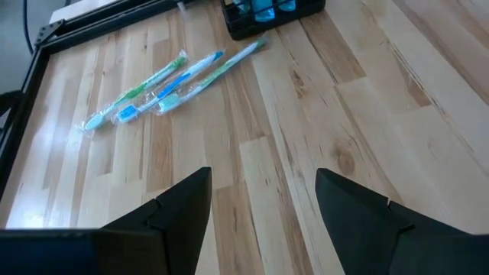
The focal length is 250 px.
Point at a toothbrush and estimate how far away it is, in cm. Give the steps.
Position in the image: (97, 121)
Edge pixels: (83, 129), (186, 56)
Size in the image = √((186 - 83)² + (129 - 56)²) = 126 px
True size ≈ 19.2 cm
Distance = focal length · true size / size in the image = 250 · 19.2 / 126 = 38.1 cm
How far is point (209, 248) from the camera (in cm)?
25.4
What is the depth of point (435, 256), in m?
0.05
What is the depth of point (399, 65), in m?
0.30
